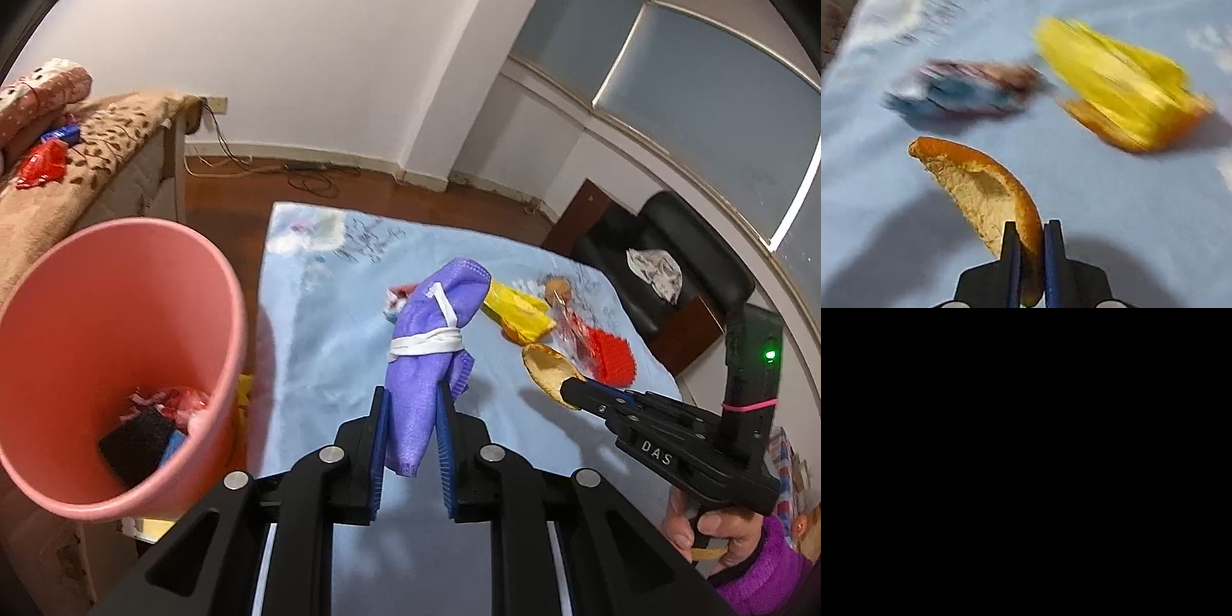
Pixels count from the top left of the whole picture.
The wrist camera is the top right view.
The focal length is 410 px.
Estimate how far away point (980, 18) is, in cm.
29.1
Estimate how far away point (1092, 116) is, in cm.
20.0
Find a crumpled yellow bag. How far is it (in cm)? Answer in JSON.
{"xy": [1122, 94], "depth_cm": 18.8}
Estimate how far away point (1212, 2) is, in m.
0.25
